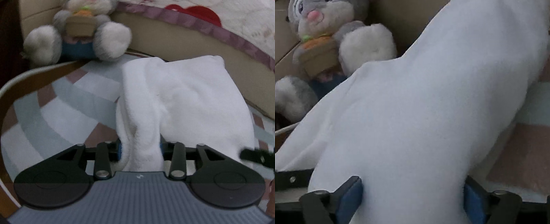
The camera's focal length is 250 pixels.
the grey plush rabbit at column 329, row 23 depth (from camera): 547mm
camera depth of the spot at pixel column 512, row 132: 213mm
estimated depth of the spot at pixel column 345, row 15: 564mm
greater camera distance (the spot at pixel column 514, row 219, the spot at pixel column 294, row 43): the spot at pixel column 294, row 43
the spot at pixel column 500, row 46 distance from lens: 154mm
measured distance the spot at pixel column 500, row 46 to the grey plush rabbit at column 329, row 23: 494mm
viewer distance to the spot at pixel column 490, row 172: 197mm
